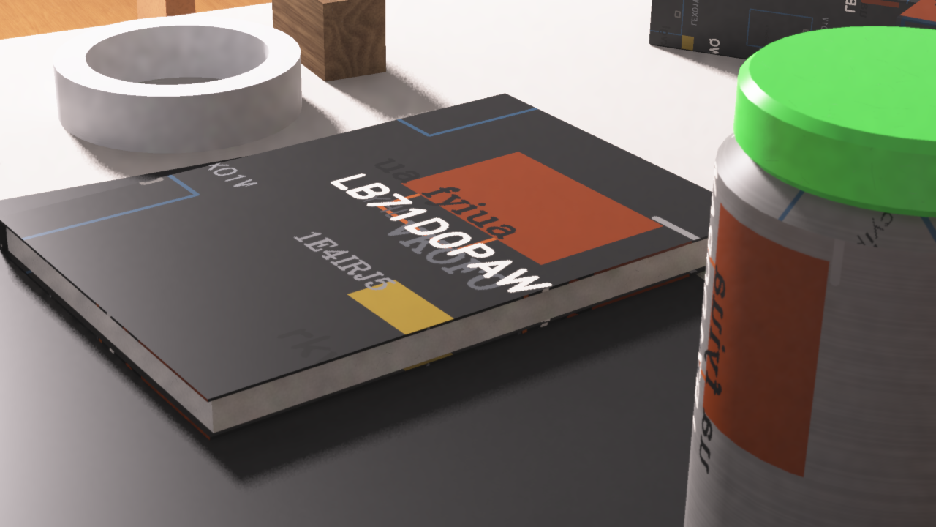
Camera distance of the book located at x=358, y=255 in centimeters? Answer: around 56.7 cm
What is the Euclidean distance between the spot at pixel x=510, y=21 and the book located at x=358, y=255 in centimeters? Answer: around 30.3 cm
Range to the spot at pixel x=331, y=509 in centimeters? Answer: around 45.8 cm
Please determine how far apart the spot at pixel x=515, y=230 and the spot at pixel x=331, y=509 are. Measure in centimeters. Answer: around 15.8 cm
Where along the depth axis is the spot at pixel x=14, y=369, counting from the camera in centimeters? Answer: around 52.2 cm
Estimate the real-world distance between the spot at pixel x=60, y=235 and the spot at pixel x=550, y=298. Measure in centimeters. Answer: around 16.7 cm
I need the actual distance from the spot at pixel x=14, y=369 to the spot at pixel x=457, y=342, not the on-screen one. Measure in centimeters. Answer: around 13.5 cm
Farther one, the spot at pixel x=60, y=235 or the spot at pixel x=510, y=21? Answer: the spot at pixel x=510, y=21
